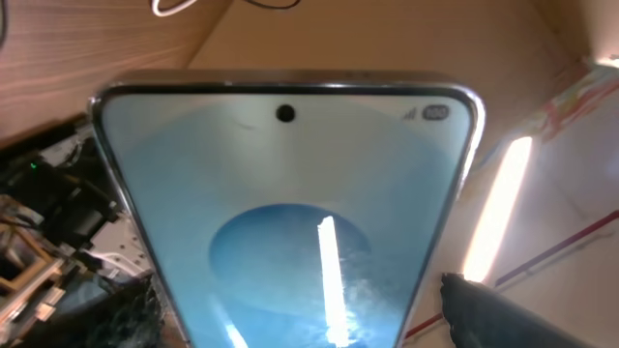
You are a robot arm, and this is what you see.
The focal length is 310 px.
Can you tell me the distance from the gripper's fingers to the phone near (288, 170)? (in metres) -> 0.042 metres.
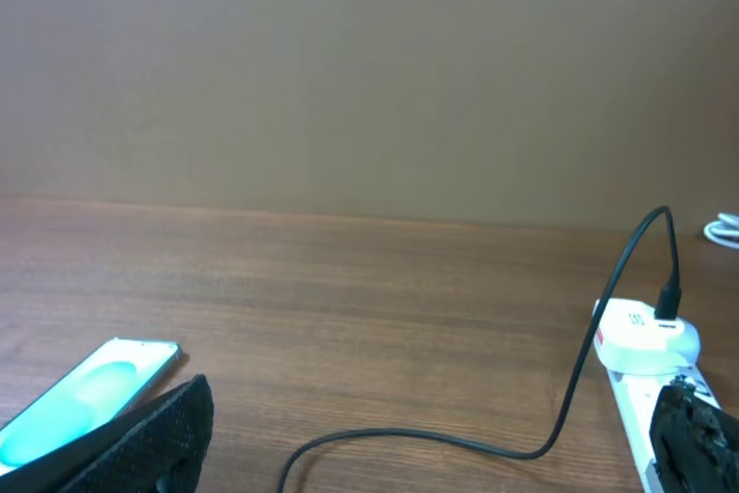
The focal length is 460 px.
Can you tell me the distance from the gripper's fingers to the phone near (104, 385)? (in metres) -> 0.351 metres.
